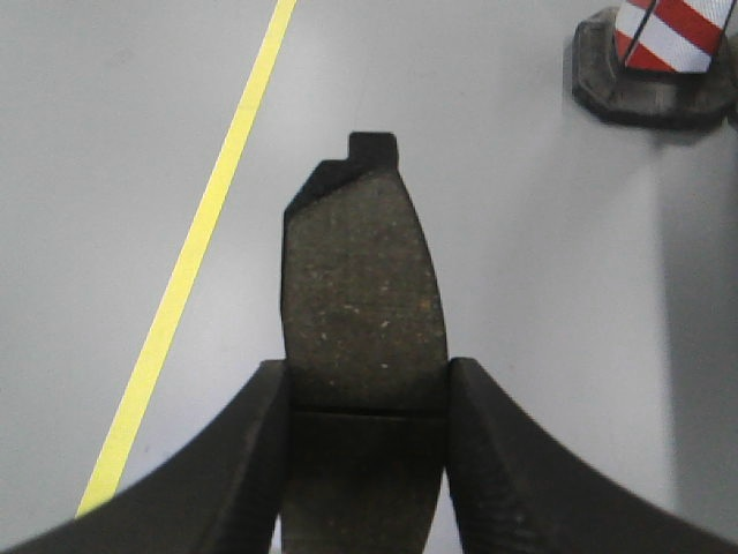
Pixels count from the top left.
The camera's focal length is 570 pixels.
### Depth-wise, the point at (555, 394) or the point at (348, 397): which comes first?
the point at (348, 397)

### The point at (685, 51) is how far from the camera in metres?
1.32 metres

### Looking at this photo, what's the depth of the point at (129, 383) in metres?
1.14 metres

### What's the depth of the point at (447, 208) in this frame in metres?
1.32 metres

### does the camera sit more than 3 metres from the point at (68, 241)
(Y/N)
N

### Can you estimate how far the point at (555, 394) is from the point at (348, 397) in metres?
1.05 metres

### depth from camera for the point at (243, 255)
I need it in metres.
1.27 metres

